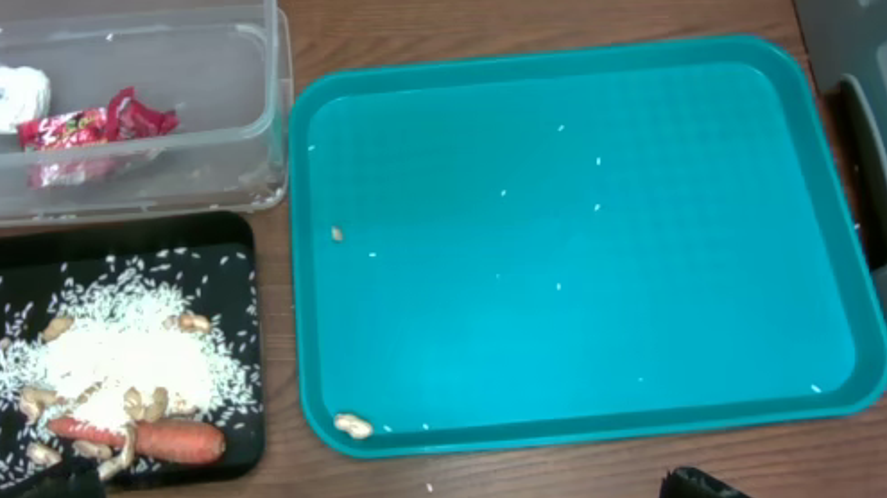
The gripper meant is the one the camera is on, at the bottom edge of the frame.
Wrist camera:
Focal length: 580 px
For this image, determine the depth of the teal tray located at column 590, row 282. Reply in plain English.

About 433 mm from the camera.

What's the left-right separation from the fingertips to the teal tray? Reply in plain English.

153 mm to the right, roughly.

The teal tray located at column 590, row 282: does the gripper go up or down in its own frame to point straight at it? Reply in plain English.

The gripper should go down.

